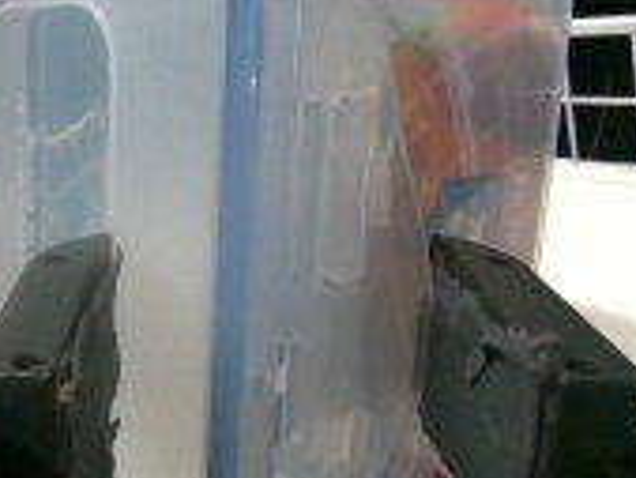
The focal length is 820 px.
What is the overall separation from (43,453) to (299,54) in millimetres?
44

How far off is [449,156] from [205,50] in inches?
1.66

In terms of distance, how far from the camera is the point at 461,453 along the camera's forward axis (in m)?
0.092

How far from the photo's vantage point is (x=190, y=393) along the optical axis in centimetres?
9.0

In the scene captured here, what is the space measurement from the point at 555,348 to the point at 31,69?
90 mm

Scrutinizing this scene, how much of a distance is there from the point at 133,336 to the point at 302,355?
0.023 metres

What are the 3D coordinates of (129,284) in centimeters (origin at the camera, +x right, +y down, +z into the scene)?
(-2.3, 0.6, 9.9)

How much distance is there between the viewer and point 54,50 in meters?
0.116

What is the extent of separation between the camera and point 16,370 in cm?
6.7

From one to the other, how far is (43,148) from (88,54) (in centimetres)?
2.8

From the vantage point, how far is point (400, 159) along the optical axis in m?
0.093

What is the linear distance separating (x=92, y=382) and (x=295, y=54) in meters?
0.039

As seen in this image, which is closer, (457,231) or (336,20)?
(336,20)

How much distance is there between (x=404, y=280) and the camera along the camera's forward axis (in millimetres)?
99

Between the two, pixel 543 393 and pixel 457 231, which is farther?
pixel 457 231

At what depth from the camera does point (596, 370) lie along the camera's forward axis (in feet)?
0.252

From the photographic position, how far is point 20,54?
0.131 metres

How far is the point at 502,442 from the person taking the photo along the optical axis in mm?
83

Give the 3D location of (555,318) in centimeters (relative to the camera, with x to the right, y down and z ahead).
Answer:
(2.3, 0.8, 8.6)

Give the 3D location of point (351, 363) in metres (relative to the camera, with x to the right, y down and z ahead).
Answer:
(0.004, 0.014, 0.094)
